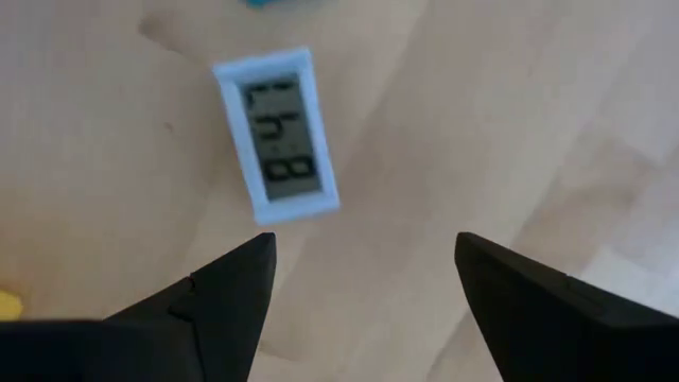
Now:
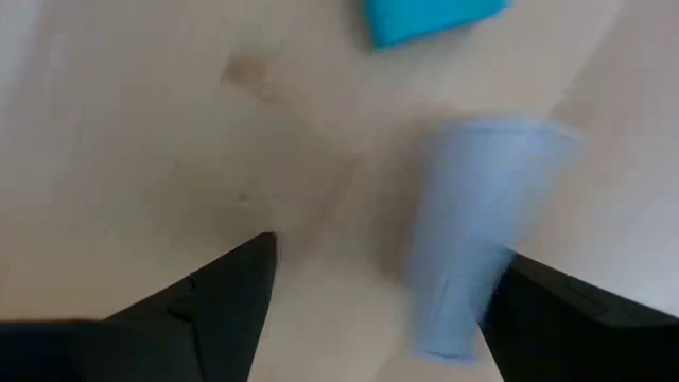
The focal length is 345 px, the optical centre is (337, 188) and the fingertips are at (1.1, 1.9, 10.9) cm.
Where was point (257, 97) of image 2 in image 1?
[167, 48]
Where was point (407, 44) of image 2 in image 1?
[276, 2]
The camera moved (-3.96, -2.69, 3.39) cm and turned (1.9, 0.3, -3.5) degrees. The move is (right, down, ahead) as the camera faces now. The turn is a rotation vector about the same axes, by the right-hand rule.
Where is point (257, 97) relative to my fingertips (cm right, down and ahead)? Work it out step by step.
In image 1: (167, 48)
Lens distortion: small
Corrected for the turn = (167, 48) rotated by (-1.9, -0.3, 3.5) degrees = (175, 51)
Disparity in x = 175 - 257 = -82 px
Pixels from centre = 175 - 337 = -162 px
Depth = (focal length * move right - pixels from centre * move ahead) / disparity = (345 * (-3.96) - (-162) * 3.39) / (-82) = (-1366.2 - (-549.18)) / (-82) = -817.02 / (-82) = 10.0 cm
Right of the camera = (x - centre x) * depth / focal length = (257 - 337) * 10.0 / 345 = -2.3 cm
Down from the camera = (y - centre y) * depth / focal length = (97 - 188) * 10.0 / 345 = -2.6 cm
Offset = (right, down, depth) - fingertips = (-2.3, -2.6, 10.0) - (1.1, 1.9, 10.9) = (-3.4, -4.5, -0.9) cm
Is that point where the fingertips would close? no
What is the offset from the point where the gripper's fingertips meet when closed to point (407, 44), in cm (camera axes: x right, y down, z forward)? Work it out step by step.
In image 1: (276, 2)
Lens distortion: small
Corrected for the turn = (276, 2) rotated by (-1.9, -0.3, 3.5) degrees = (286, 13)
Disparity in x = 286 - 407 = -121 px
Pixels from centre = 286 - 337 = -51 px
Depth = (focal length * move right - pixels from centre * move ahead) / disparity = (345 * (-3.96) - (-51) * 3.39) / (-121) = (-1366.2 - (-172.89)) / (-121) = -1193.31 / (-121) = 9.9 cm
Right of the camera = (x - centre x) * depth / focal length = (407 - 337) * 9.9 / 345 = 2.0 cm
Down from the camera = (y - centre y) * depth / focal length = (44 - 188) * 9.9 / 345 = -4.1 cm
Offset = (right, down, depth) - fingertips = (2.0, -4.1, 9.9) - (1.1, 1.9, 10.9) = (0.9, -6.0, -1.0) cm
Is that point where the fingertips would close? no
